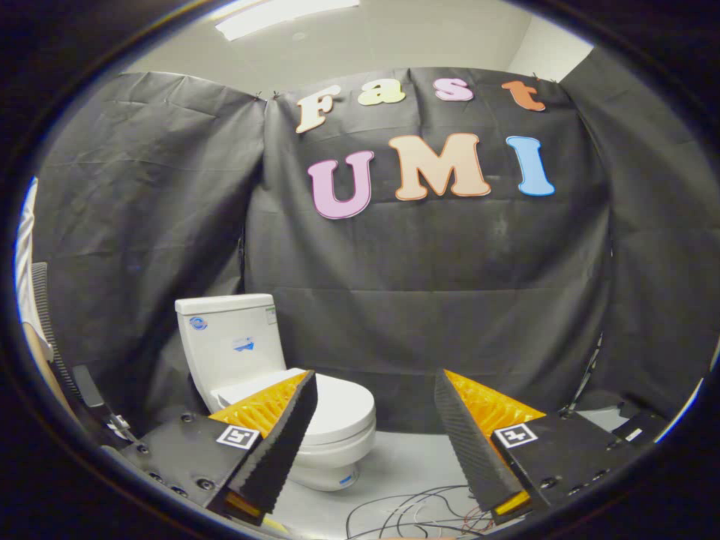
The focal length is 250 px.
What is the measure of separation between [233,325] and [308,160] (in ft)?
2.766

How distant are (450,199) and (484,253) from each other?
0.785 ft

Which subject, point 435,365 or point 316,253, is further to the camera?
point 316,253

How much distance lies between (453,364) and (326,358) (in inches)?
19.61

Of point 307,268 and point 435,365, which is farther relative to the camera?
point 307,268

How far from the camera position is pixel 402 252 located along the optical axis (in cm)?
85.3

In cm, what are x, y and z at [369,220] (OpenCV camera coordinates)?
(3.2, -21.1, 89.0)

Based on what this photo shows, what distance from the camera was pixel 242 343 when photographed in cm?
67.4

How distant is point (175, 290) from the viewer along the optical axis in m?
0.743

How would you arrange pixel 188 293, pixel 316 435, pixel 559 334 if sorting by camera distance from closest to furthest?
pixel 316 435, pixel 559 334, pixel 188 293

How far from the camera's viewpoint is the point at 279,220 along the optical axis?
3.398 ft

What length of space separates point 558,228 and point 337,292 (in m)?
0.874

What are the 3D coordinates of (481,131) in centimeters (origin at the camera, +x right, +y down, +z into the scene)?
(44.2, -61.8, 71.0)

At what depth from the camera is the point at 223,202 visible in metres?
0.929

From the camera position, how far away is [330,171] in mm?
945

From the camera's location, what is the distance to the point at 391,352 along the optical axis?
0.848m

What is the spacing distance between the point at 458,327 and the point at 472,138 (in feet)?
2.630

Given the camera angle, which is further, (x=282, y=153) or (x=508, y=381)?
(x=282, y=153)

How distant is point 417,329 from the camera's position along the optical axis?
826 mm

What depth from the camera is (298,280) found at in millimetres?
991

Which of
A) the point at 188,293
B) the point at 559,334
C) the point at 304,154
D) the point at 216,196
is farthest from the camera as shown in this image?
the point at 304,154

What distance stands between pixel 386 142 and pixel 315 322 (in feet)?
2.853

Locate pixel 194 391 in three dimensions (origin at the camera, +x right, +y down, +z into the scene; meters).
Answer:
(-0.594, 0.469, 0.604)
